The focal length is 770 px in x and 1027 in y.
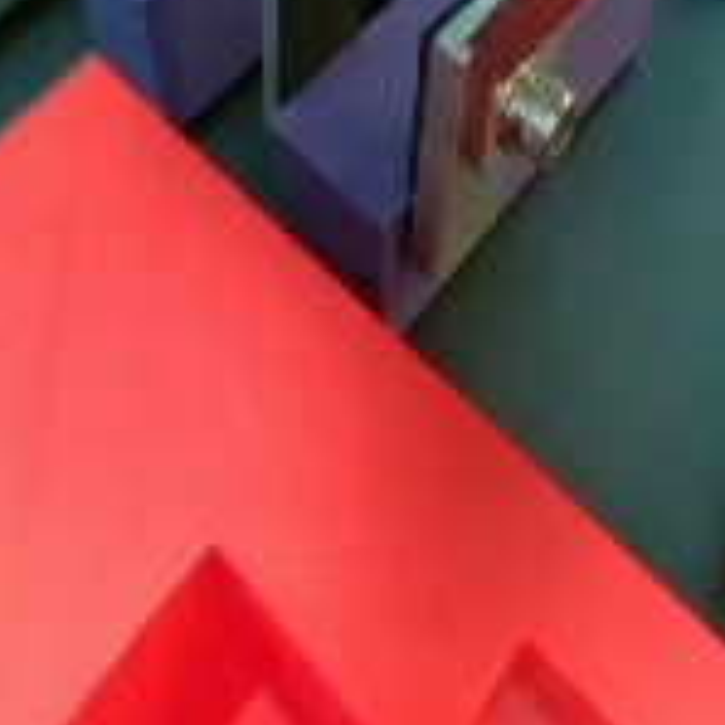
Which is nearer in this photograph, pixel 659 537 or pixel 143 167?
pixel 143 167

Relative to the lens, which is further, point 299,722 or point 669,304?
point 669,304

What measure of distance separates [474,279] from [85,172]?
8.9cm

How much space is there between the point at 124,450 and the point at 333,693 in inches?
1.33

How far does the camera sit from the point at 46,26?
0.21m

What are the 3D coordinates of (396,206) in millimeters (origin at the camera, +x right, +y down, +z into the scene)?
(6, -21, 133)

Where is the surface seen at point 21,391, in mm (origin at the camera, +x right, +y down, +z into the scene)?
(-44, 3, 97)

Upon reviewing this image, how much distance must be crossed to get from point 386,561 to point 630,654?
2.6cm

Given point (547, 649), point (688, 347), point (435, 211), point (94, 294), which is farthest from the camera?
point (688, 347)

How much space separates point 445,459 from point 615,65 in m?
0.13

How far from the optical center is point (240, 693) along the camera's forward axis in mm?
121

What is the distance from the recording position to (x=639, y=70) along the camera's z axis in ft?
0.65

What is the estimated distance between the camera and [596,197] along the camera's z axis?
18.0 cm

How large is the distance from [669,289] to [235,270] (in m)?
0.11

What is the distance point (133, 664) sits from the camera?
86 mm

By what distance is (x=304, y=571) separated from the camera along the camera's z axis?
0.09m

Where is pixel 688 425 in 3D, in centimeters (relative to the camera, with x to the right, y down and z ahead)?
(6.5, 0.9, 15.5)

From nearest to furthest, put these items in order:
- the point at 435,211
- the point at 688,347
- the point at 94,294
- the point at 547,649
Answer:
the point at 547,649 → the point at 94,294 → the point at 435,211 → the point at 688,347

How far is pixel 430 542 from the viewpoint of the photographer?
3.45 inches

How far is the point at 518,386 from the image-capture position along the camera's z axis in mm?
159

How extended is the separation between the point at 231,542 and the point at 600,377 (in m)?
0.10

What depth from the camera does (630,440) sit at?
0.15 metres

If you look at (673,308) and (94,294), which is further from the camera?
(673,308)
